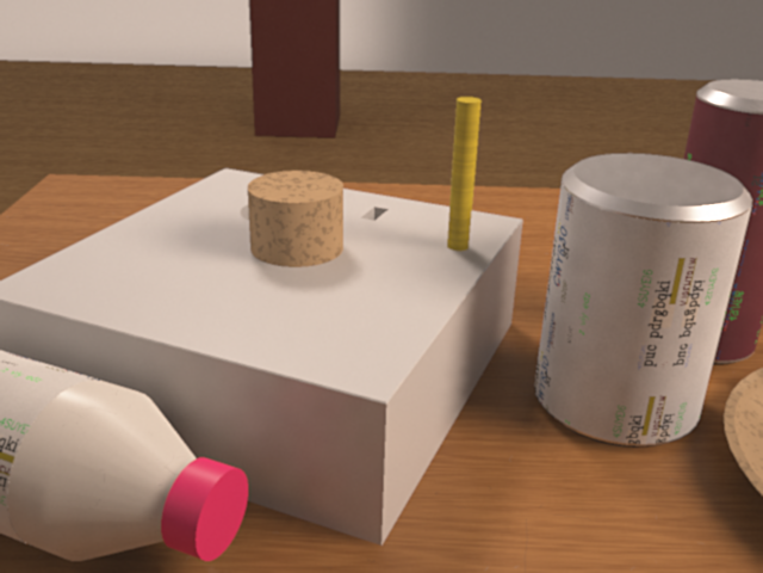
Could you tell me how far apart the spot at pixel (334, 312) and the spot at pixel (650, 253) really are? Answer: ~12.3 cm
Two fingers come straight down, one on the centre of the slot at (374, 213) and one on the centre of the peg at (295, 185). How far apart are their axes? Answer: ~5.9 cm
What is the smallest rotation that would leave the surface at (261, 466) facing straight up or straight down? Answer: ~90°
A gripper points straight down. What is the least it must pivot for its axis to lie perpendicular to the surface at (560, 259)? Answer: ~90°
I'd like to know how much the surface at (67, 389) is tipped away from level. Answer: ~5°
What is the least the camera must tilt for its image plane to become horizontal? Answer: ~64°
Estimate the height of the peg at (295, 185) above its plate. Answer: ~3.0 cm
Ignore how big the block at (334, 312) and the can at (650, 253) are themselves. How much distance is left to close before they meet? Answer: ~2.6 cm
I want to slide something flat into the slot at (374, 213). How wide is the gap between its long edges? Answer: ~0.8 cm
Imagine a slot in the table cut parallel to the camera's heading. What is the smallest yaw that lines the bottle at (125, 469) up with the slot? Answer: ~67°
